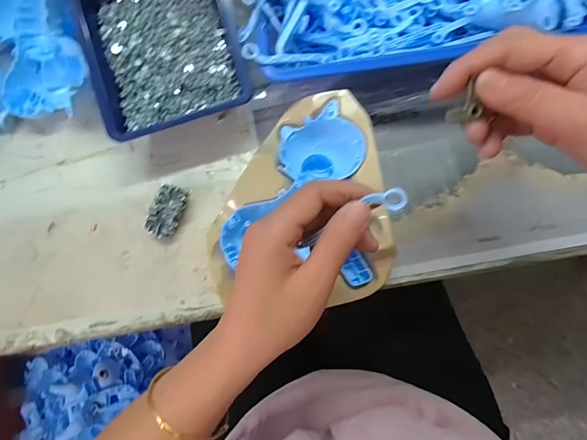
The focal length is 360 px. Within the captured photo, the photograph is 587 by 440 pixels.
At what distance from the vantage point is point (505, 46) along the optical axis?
216 millimetres

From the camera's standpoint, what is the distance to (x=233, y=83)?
34.2cm

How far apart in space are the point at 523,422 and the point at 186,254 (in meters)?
1.069

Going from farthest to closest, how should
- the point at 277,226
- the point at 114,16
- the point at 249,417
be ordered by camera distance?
the point at 249,417
the point at 114,16
the point at 277,226

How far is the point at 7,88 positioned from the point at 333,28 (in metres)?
0.348

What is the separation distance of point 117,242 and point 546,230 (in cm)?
42.0

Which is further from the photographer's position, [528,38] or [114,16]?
[114,16]

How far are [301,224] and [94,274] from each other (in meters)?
0.262

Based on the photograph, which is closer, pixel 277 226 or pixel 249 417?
pixel 277 226

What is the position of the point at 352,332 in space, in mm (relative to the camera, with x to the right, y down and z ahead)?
(79, 155, 516)

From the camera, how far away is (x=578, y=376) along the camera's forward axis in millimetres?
1005

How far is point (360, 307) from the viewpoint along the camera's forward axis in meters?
0.520

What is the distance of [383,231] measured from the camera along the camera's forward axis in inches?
11.98

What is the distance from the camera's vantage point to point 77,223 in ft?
1.207

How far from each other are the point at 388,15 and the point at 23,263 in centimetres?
44.6

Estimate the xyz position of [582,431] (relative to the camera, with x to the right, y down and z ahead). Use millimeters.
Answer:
(713, 529, 997)

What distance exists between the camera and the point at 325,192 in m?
0.219

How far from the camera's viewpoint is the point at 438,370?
0.492m

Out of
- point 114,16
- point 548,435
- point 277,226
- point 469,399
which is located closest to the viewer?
point 277,226

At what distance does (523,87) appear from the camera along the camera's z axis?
21.7 centimetres

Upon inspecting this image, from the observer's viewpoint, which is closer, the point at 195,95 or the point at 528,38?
the point at 528,38

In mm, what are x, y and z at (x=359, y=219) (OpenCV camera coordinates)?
(37, -1, 217)

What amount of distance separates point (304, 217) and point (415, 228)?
182mm
